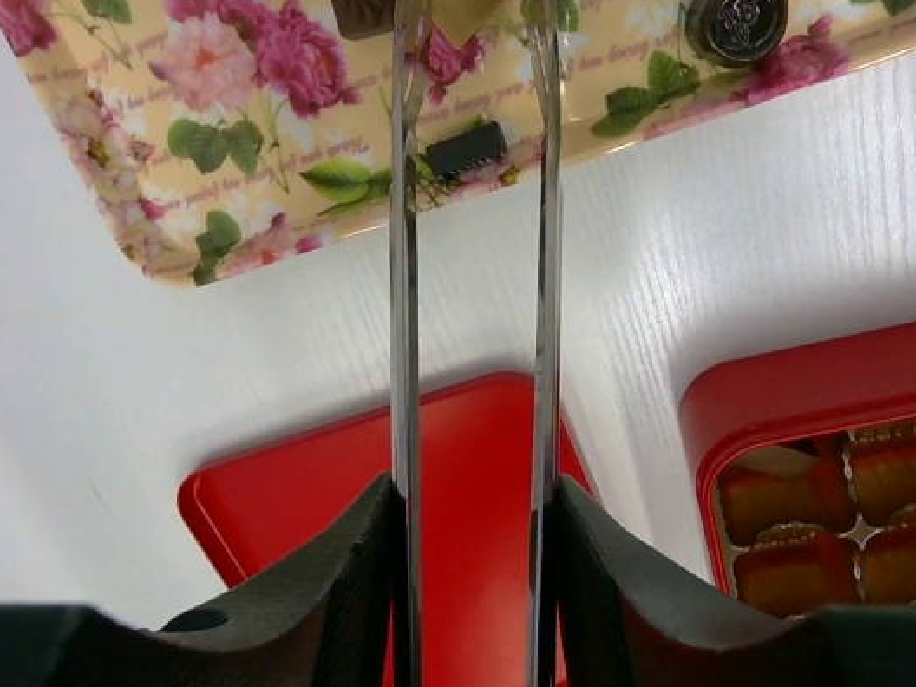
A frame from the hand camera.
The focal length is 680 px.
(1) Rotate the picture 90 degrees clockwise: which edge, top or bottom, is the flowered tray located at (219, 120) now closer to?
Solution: top
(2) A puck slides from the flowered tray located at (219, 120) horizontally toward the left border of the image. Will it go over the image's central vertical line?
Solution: no
